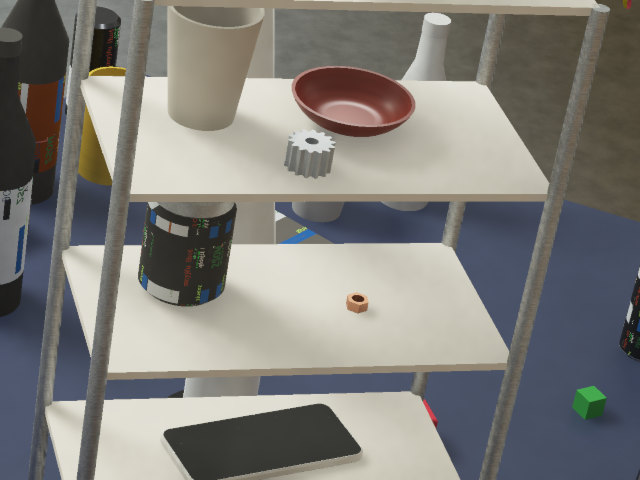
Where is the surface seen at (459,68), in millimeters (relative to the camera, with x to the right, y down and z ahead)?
(305, -375, 4945)

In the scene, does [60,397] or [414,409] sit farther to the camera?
[60,397]

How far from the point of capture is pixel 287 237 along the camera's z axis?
2469 millimetres

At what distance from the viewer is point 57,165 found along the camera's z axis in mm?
2555

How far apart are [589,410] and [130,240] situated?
20.96 inches

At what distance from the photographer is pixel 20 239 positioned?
224.8cm

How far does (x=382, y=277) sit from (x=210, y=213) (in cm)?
19.1

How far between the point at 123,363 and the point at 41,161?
2.606 ft

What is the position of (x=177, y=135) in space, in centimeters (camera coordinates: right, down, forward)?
(-10.6, -7.8, 168.2)

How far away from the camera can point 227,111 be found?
5.550 ft

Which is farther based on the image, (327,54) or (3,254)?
(327,54)

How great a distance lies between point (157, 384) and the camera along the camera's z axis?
2.22 meters

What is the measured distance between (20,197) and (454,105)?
23.14 inches

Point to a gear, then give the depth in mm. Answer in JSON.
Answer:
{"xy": [309, 153], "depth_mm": 1646}

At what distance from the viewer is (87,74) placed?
1.73 meters

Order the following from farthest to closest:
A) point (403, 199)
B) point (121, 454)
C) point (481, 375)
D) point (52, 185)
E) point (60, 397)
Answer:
1. point (52, 185)
2. point (481, 375)
3. point (60, 397)
4. point (121, 454)
5. point (403, 199)

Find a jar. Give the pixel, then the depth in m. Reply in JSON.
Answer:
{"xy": [186, 250], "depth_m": 1.736}

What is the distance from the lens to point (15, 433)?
2122 millimetres

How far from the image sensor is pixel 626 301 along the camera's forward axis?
2.49 metres
